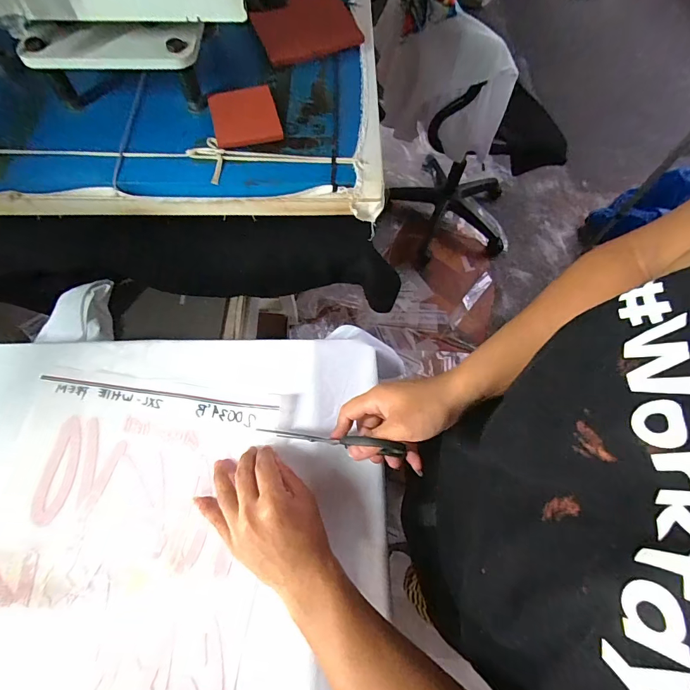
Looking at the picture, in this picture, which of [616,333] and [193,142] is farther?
[193,142]

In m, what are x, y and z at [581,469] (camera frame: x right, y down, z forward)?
(0.145, 0.076, 0.236)

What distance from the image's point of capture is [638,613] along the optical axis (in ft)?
0.53

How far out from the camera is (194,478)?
41.6cm

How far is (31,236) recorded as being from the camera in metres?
0.49

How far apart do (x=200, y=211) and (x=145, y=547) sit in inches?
14.72

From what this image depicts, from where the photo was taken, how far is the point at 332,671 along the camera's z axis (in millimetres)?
299

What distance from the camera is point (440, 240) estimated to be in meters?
1.60

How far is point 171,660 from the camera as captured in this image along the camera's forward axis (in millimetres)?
357

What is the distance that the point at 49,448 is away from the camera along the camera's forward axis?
1.405 ft

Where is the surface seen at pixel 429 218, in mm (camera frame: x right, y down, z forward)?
(351, -525, 1598)

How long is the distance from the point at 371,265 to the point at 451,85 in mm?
686

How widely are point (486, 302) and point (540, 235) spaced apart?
44.3 centimetres

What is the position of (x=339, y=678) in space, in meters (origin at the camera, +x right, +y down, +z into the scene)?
(-0.004, 0.254, 0.292)

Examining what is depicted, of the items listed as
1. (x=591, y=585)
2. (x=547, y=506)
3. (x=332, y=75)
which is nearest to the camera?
(x=591, y=585)

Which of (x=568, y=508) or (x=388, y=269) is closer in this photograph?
(x=568, y=508)

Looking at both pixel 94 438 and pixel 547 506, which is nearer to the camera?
pixel 547 506

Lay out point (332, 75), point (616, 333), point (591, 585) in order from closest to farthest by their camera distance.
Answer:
point (591, 585)
point (616, 333)
point (332, 75)

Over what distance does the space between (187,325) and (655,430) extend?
0.57 meters

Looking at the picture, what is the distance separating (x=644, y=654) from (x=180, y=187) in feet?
1.69

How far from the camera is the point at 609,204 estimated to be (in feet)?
5.64

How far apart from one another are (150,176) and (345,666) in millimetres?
509

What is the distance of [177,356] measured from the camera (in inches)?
18.63
